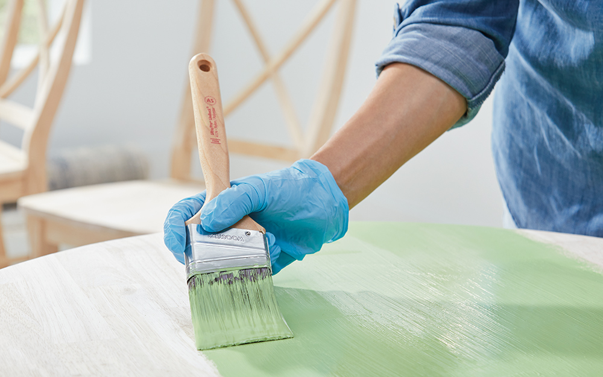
**Question:** Where along the depth axis is the brush bristles at (235,309), counting from the camera (metres)? Format: JSON
**Answer:** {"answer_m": 0.658}

**Question:** How wide does the hand have to open to take the blue nitrile glove at (275,209) (metres)? Format: JSON
**Answer:** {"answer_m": 0.082}

**Question:** Jaw opening for the shirt cuff at (449,59) (metres)? Format: JSON
**Answer:** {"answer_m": 0.102}

**Question:** Planning a pinch grasp on the brush bristles at (235,309): how wide is it (metres)? Format: JSON
**Answer:** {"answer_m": 0.066}

**Question:** gripper aperture needed for the paint brush at (230,249) (metres)? Format: JSON
**Answer:** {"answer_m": 0.058}

**Question:** Guess the length of the paint brush at (230,249). Report lengths in metres. Format: JSON
**Answer:** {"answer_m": 0.216}

